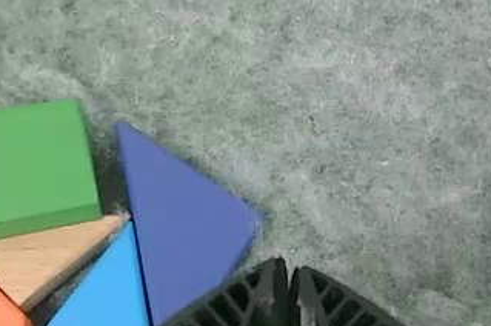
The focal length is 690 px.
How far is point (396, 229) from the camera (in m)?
0.201
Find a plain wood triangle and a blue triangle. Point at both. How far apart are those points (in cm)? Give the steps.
Plain wood triangle: pixel (26, 265), depth ~ 17.1 cm
Blue triangle: pixel (194, 226), depth ~ 18.2 cm
Gap across the image ~ 3.9 cm
Depth gap = 18.2 - 17.1 = 1.1 cm
Total distance = sqrt(gap across the image**2 + depth gap**2) = sqrt(3.9**2 + 1.1**2) = 4.1 cm
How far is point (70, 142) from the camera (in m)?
0.179
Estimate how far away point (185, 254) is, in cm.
17.9
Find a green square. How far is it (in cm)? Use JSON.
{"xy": [16, 165], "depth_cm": 17.3}
